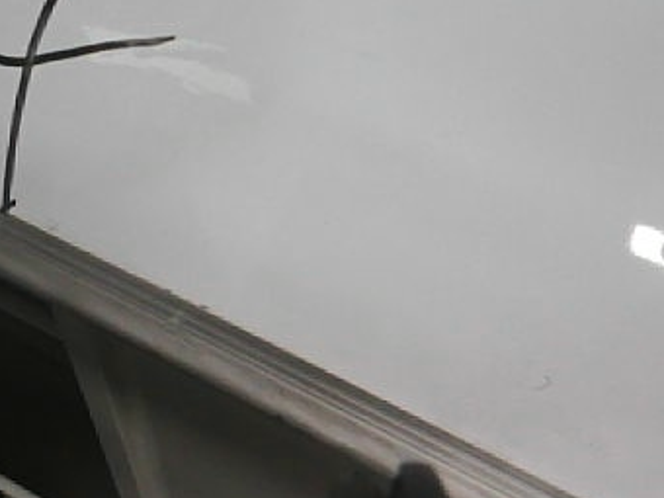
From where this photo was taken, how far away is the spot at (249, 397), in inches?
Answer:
around 11 in
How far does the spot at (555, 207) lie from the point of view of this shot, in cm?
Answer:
around 25 cm
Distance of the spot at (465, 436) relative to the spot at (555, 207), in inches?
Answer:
around 3 in
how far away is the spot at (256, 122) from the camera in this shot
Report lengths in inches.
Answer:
around 11 in
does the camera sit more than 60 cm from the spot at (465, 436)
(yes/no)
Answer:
no
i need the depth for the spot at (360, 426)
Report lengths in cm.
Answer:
around 27 cm
